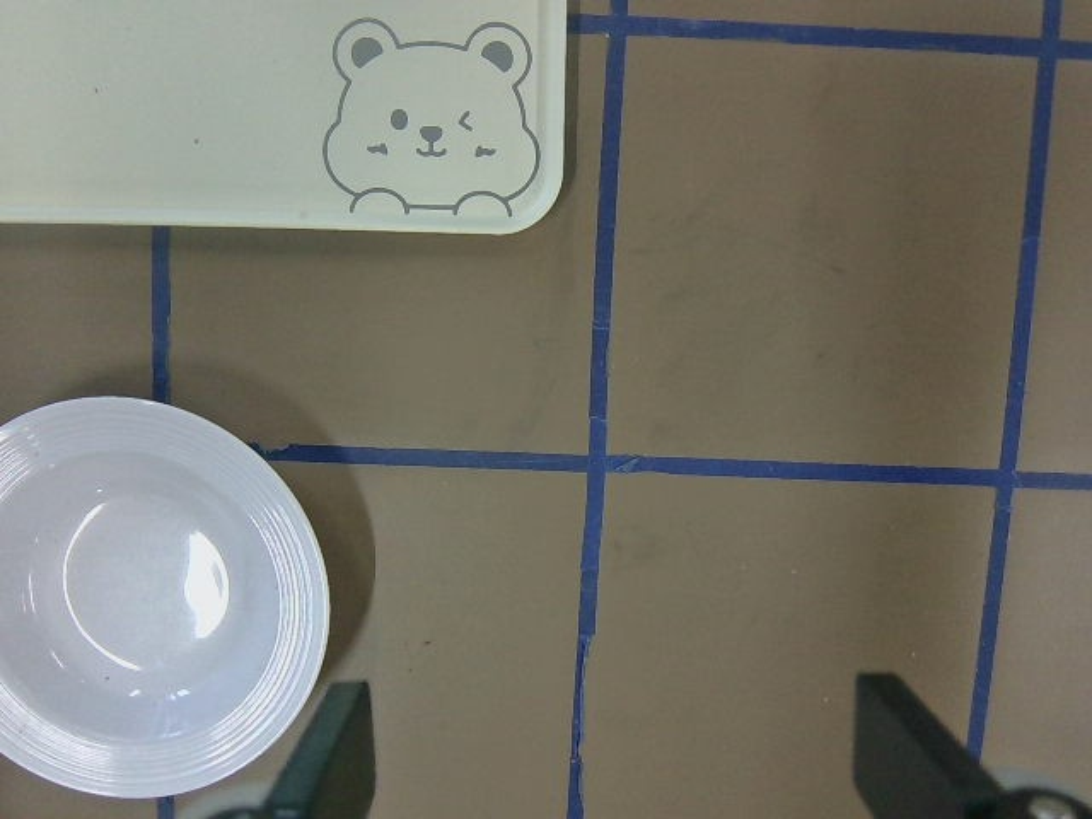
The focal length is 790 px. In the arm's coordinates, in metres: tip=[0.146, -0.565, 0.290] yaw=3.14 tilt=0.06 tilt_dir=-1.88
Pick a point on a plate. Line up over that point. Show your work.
Plate: pixel (164, 596)
Where the gripper would land: (562, 485)
Error right in the picture: about -0.229 m
Error up in the picture: about -0.057 m
Picture right, in the arm's axes = (cos(yaw), sin(yaw)) = (cos(3.14), sin(3.14)) = (-1.000, 0.002)
Picture up, in the arm's axes = (-sin(yaw), cos(yaw)) = (-0.002, -1.000)
Move = error right * picture right + error up * picture up = -0.229 * (-1.000, 0.002) + (-0.057) * (-0.002, -1.000) = (0.229, 0.057) m
Target = tip + move = (0.146, -0.565) + (0.229, 0.057) = (0.375, -0.508) m
Distance to move = sqrt(0.229^2 + 0.057^2) = 0.236 m
Lined up to begin with (within 0.02 m)? 0.236 >= 0.02, so no
